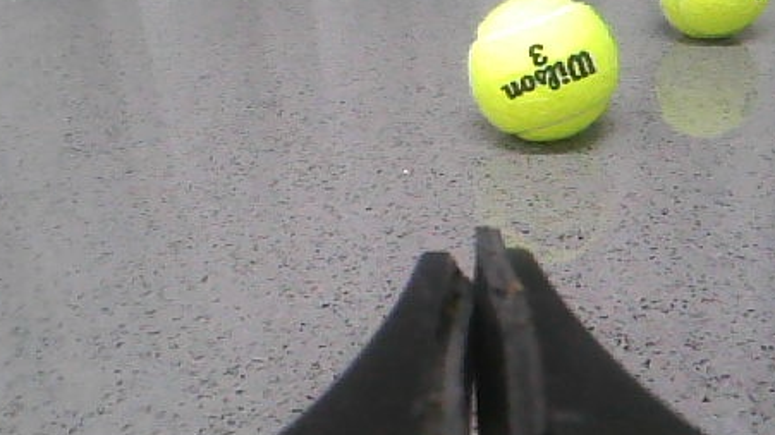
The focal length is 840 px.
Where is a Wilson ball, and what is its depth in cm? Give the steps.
Position in the image: (543, 64)
Edges: (468, 67), (619, 67)
Size in pixels = 619 − 468 = 151 px
True size ≈ 7.0 cm
Depth = focal length × true size ÷ size in pixels = 840 × 7.0 ÷ 151 = 38.9 cm
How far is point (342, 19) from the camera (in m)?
0.643
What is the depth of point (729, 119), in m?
0.420
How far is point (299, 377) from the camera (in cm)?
25.5
